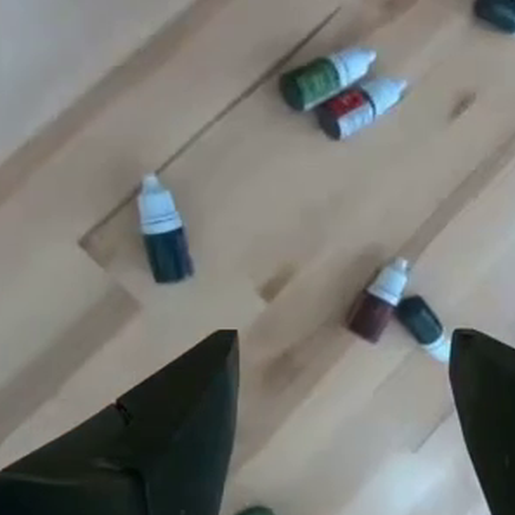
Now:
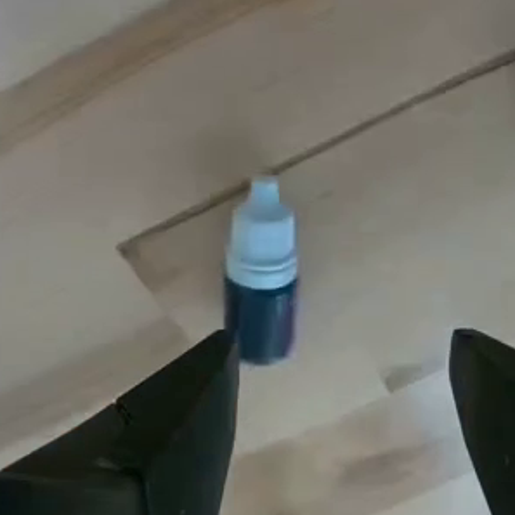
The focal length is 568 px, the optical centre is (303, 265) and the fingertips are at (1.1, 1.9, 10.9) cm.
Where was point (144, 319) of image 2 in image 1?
[102, 290]
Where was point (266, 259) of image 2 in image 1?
[158, 214]
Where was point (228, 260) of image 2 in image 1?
[143, 227]
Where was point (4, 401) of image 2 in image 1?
[23, 375]
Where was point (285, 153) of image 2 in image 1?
[158, 162]
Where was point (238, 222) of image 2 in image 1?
[140, 201]
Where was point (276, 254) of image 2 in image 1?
[164, 210]
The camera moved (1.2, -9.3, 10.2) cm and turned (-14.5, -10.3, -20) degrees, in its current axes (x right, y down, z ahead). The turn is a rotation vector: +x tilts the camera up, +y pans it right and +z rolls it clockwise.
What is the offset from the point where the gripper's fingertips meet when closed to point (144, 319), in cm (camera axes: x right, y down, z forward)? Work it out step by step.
Match in image 1: (102, 290)
Lens distortion: small
Corrected for the turn = (102, 290) rotated by (14.5, 10.3, 20) degrees = (233, 96)
Parallax in y = 96 − 319 = -223 px
Pixels from centre = 96 − 265 = -169 px
Depth = (focal length × move down − pixels from centre × move ahead) / parallax = (568 × (-9.3) − (-169) × 10.2) / (-223) = (-5282.4 − (-1723.8)) / (-223) = -3558.6 / (-223) = 16.0 cm
Right of the camera = (x − centre x) × depth / focal length = (144 − 303) × 16.0 / 568 = -4.5 cm
Down from the camera = (y − centre y) × depth / focal length = (319 − 265) × 16.0 / 568 = 1.5 cm
From the fingertips = (right, down, depth) − fingertips = (-4.5, 1.5, 16.0) − (1.1, 1.9, 10.9) = (-5.6, -0.4, 5.1) cm
Would the fingertips close on that exact spot? no
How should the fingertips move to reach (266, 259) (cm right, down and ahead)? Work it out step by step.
Match in image 1: (158, 214)
Lens distortion: small
Corrected for the turn = (158, 214) rotated by (14.5, 10.3, 20) degrees = (308, 37)
Parallax in y = 37 − 259 = -222 px
Pixels from centre = 37 − 265 = -228 px
Depth = (focal length × move down − pixels from centre × move ahead) / parallax = (568 × (-9.3) − (-228) × 10.2) / (-222) = (-5282.4 − (-2325.6)) / (-222) = -2956.8 / (-222) = 13.3 cm
Right of the camera = (x − centre x) × depth / focal length = (266 − 303) × 13.3 / 568 = -0.9 cm
Down from the camera = (y − centre y) × depth / focal length = (259 − 265) × 13.3 / 568 = -0.1 cm
From the fingertips = (right, down, depth) − fingertips = (-0.9, -0.1, 13.3) − (1.1, 1.9, 10.9) = (-2.0, -2.0, 2.4) cm
Would the fingertips close on that exact spot? no
